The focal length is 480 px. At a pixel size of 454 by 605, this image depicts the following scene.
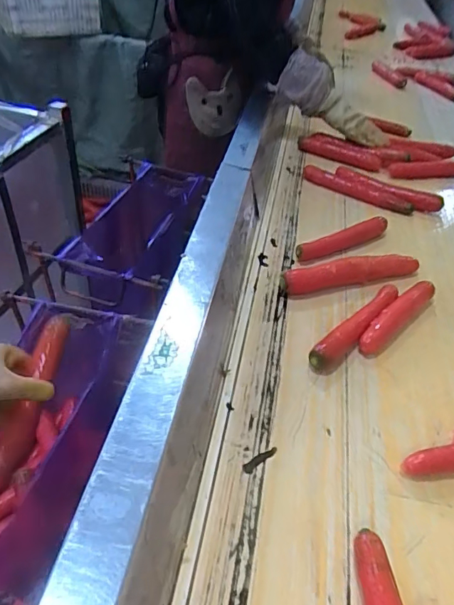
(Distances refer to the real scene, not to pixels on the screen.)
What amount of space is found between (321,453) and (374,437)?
0.08 meters

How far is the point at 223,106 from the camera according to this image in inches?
52.42

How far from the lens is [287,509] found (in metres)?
0.51

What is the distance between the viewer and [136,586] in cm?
36.0

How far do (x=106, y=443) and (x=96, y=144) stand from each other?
198.6cm

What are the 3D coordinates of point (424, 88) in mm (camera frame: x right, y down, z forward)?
(710, -769, 1729)

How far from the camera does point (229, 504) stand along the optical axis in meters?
0.51

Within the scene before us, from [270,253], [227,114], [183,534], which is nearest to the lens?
[183,534]

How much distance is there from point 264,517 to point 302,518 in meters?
0.04

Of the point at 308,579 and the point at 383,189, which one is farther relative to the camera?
the point at 383,189

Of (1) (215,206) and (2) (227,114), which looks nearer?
(1) (215,206)

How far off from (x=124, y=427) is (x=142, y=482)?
0.190 feet

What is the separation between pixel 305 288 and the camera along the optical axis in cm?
79.2

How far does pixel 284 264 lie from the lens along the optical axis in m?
0.85

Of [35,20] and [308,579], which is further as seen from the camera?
[35,20]

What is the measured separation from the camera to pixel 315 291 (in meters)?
0.80

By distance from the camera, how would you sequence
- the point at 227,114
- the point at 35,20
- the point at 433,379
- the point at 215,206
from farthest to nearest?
the point at 35,20 > the point at 227,114 > the point at 215,206 > the point at 433,379

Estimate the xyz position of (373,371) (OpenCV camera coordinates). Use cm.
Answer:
(20.7, 9.7, 67.7)

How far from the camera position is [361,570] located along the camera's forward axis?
447 millimetres

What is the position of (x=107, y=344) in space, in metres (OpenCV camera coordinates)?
(-0.205, 0.073, 0.826)

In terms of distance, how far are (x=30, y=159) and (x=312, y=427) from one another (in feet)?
3.12

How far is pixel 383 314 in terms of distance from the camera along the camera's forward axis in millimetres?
726

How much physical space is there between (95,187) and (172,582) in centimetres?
206.7
